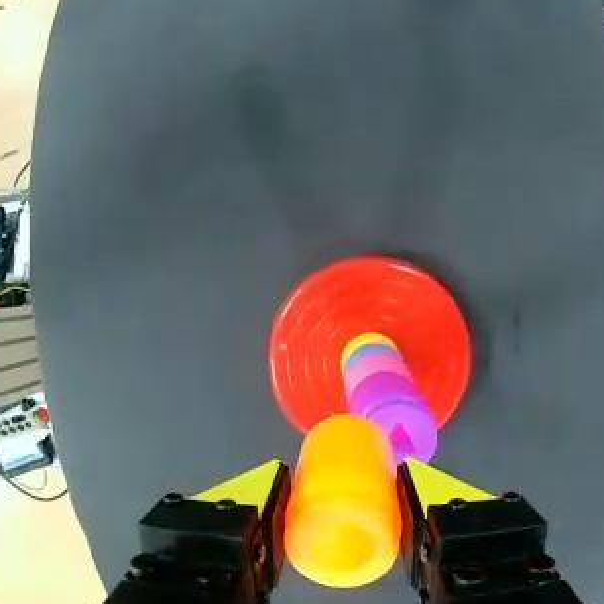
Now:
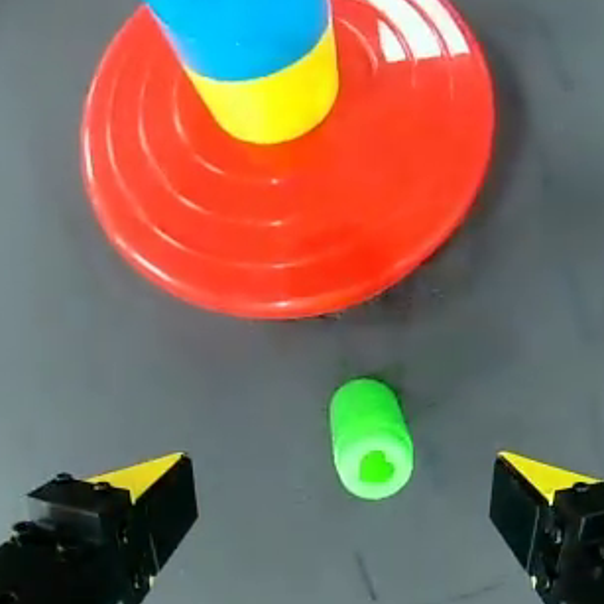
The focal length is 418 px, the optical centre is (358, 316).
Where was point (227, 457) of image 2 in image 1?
hidden
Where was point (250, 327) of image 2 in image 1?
hidden
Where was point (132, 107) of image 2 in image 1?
[308, 359]
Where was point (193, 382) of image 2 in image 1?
hidden
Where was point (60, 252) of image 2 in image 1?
[247, 403]
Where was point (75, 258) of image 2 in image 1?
[258, 409]
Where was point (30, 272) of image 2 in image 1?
[225, 407]
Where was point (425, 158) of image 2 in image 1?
[435, 411]
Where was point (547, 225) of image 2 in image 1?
[486, 431]
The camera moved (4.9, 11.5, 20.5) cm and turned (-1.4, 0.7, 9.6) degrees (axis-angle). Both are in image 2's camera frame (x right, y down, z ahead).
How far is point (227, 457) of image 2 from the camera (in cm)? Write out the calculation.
In image 1: hidden, so can't triangulate
Depth by eye ≈ 16.5 cm
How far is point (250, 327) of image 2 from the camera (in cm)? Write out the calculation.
In image 1: hidden, so can't triangulate
Depth by eye ≈ 16.1 cm
